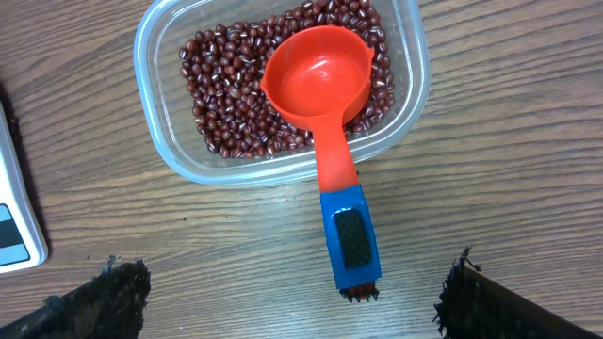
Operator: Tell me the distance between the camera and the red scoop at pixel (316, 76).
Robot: around 203 mm
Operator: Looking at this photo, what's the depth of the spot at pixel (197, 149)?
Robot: around 198 mm
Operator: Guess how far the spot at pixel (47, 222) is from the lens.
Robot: around 286 mm
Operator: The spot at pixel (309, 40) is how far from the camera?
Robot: around 192 mm
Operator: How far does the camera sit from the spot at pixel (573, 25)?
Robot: around 202 mm
